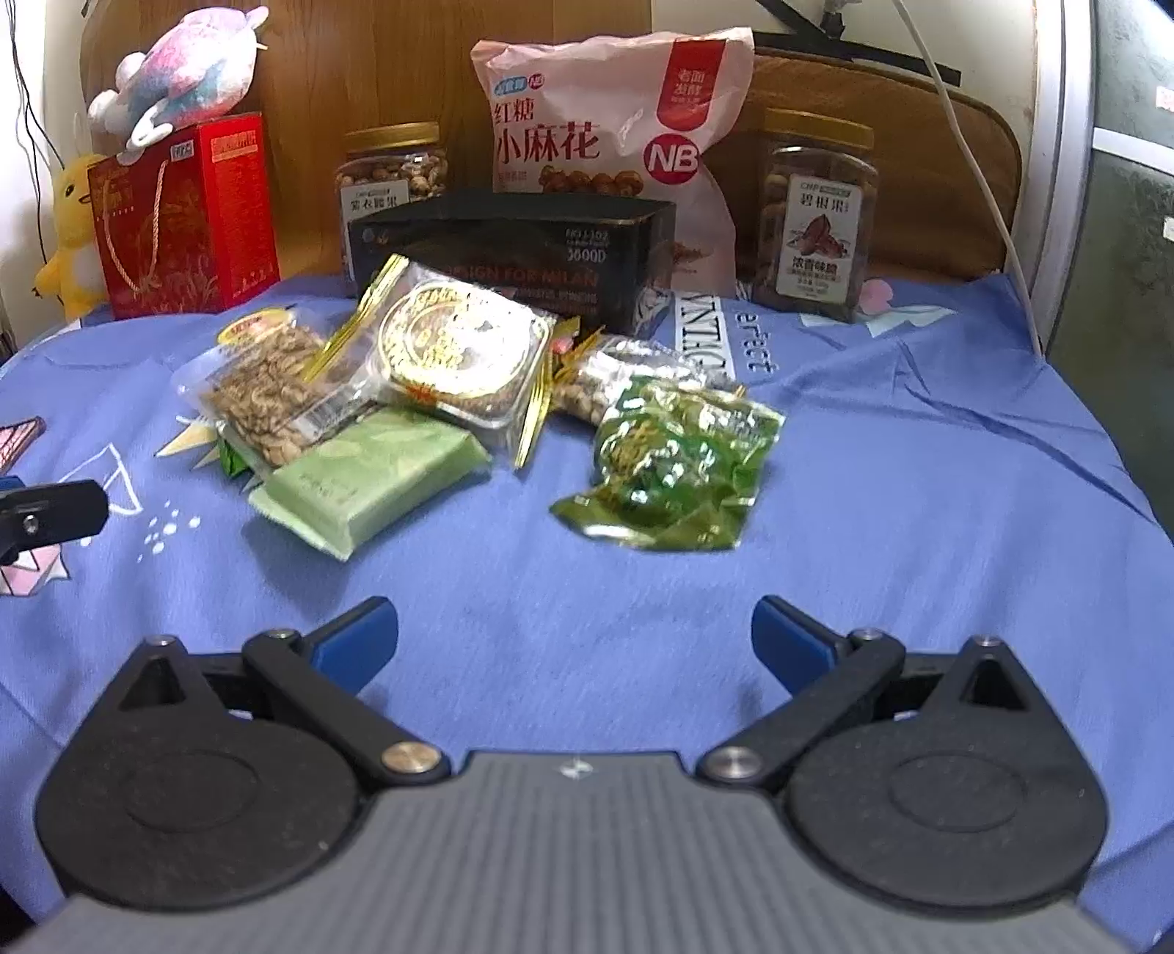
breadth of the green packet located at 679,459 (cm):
7
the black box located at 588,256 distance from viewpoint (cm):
28
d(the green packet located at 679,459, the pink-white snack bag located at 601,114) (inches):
12
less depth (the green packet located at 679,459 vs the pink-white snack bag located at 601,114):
green packet
